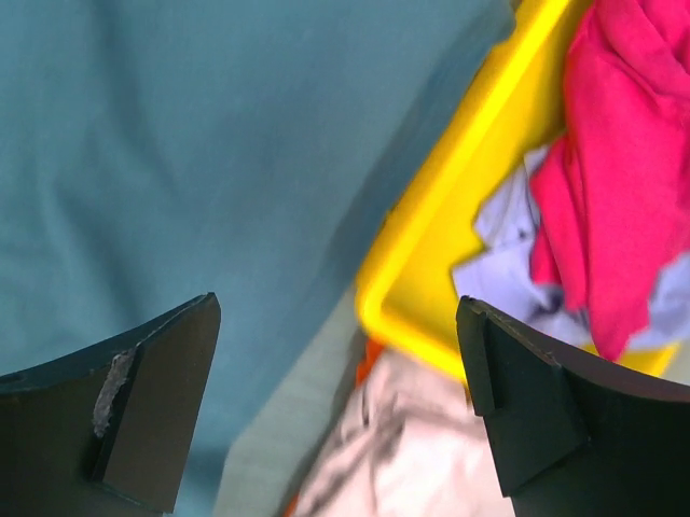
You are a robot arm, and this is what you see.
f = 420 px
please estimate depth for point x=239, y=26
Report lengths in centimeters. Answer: 23.8
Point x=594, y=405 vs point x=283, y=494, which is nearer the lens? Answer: point x=594, y=405
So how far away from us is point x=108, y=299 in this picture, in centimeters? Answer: 24.9
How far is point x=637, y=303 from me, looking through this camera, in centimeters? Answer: 27.7
